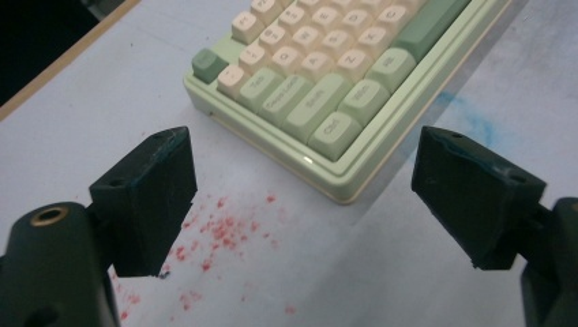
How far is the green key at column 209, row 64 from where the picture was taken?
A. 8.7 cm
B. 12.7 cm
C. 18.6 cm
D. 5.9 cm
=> C.
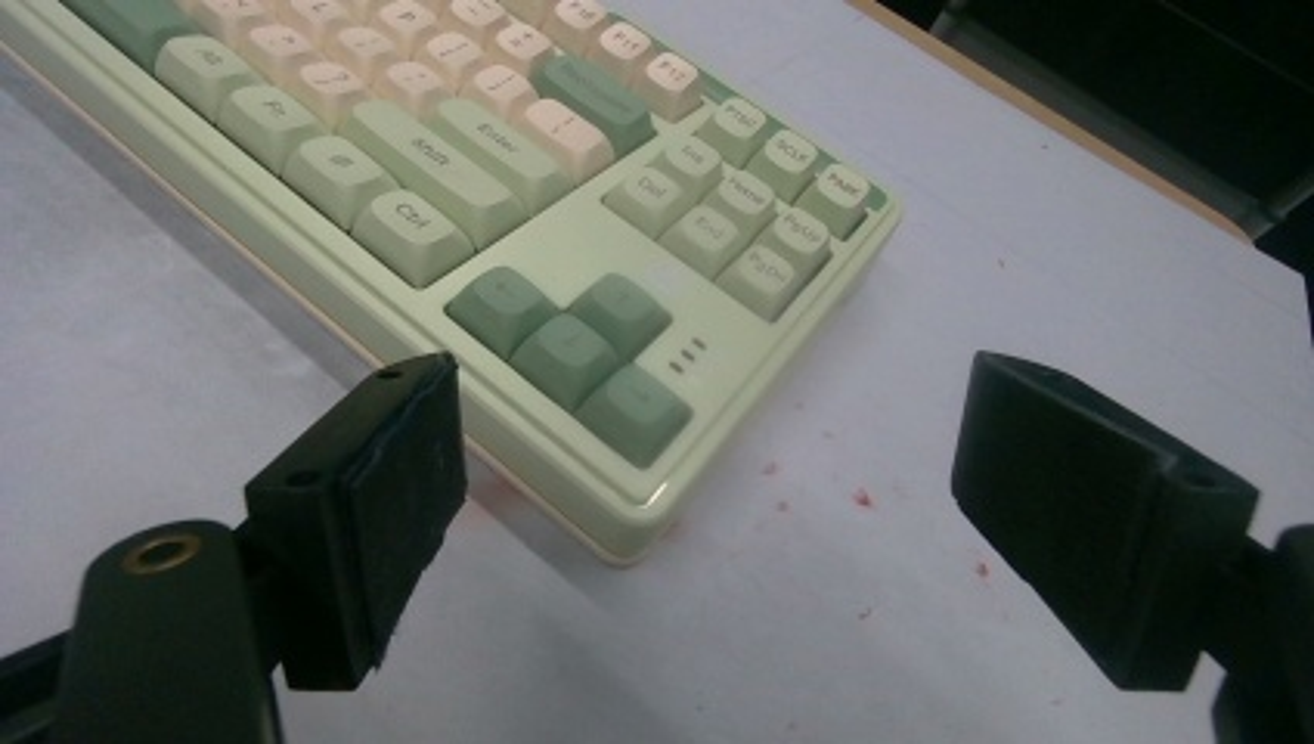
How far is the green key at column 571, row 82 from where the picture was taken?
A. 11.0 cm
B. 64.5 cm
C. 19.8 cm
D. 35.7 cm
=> C.
